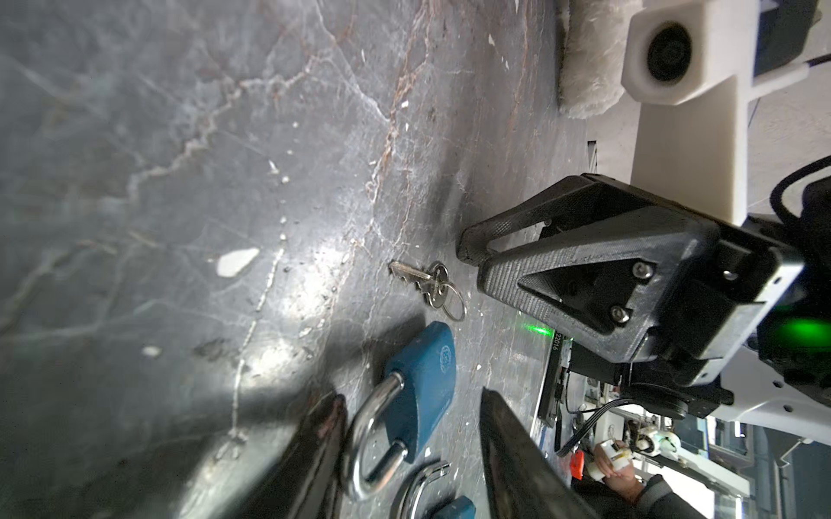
* **horizontal and vertical end effector correction for the blue padlock seen at (413, 393):** 0.001 metres right, then 0.001 metres up
* **gripper advance needed to reach the blue padlock seen at (413, 393):** 0.006 metres
